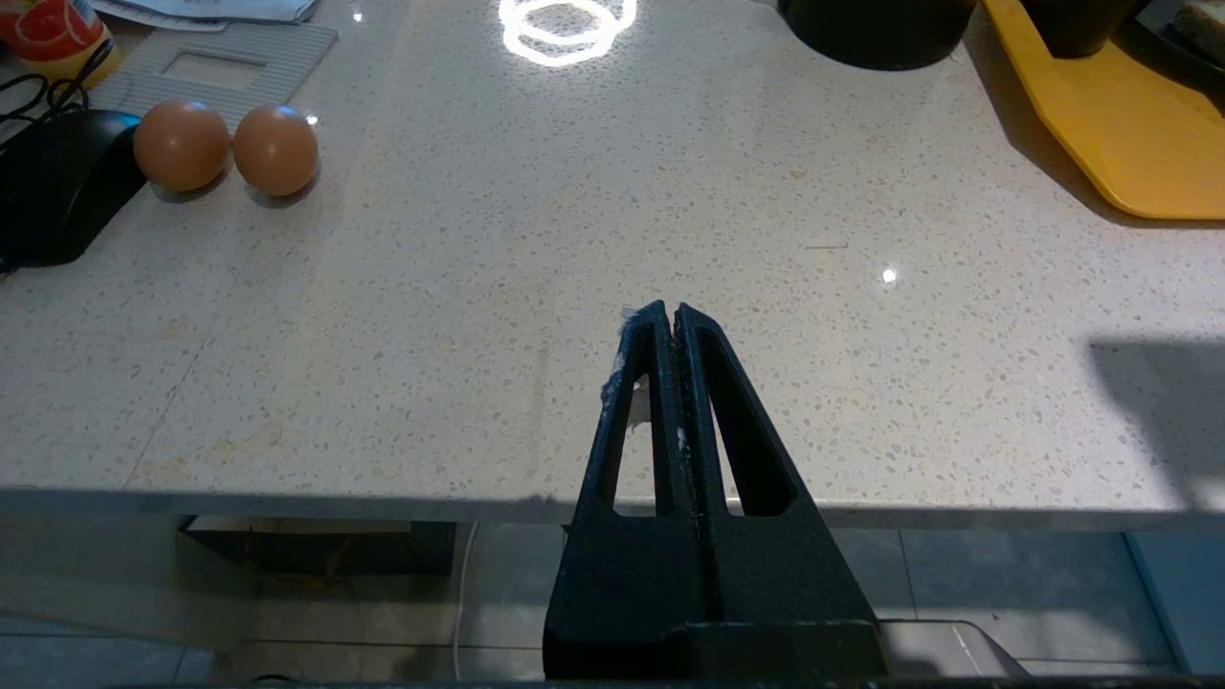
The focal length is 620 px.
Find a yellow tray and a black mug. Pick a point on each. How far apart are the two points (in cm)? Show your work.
Yellow tray: at (1137, 125), depth ≈ 41.6 cm
Black mug: at (878, 34), depth ≈ 42.8 cm
Difference in the image plane ≈ 18.4 cm
Depth difference = 42.8 − 41.6 = 1.2 cm
Total distance = √(difference in the image plane² + depth difference²) = √(18.4² + 1.2²) = 18.4 cm
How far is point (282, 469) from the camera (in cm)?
28.9
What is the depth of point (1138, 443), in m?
0.29
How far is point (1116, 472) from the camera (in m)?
0.29
